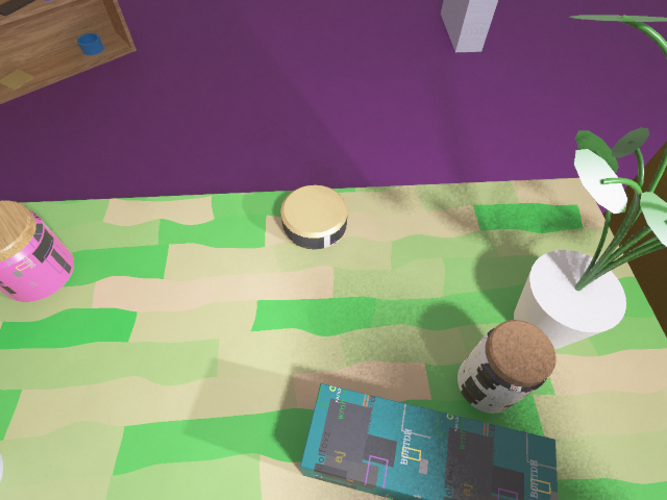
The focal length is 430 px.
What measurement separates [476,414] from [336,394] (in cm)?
16.2

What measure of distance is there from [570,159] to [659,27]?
1.19 meters

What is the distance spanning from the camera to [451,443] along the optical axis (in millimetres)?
372

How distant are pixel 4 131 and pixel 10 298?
62.86 inches

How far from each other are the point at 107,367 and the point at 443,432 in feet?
1.16

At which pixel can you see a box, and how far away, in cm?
(423, 452), 36.8 cm

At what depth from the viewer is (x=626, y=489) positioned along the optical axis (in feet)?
1.36

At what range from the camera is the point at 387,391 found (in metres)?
0.46

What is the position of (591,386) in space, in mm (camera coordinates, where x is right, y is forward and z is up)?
(278, 468, -148)

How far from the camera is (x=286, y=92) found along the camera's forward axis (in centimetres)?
186.9

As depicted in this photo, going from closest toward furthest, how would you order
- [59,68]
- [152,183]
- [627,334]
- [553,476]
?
[553,476] → [627,334] → [152,183] → [59,68]

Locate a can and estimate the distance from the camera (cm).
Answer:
(314, 217), 54.3 cm

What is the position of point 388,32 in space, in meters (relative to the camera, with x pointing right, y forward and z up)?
(0.268, 2.132, 1.065)

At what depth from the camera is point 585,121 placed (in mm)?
1802

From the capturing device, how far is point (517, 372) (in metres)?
0.37

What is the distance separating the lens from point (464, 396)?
0.45 meters

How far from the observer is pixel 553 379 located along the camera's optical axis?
47.2 centimetres

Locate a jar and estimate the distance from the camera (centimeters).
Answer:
(507, 366), 37.1 centimeters

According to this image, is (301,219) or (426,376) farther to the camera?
(301,219)

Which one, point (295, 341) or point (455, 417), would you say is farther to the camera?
point (295, 341)
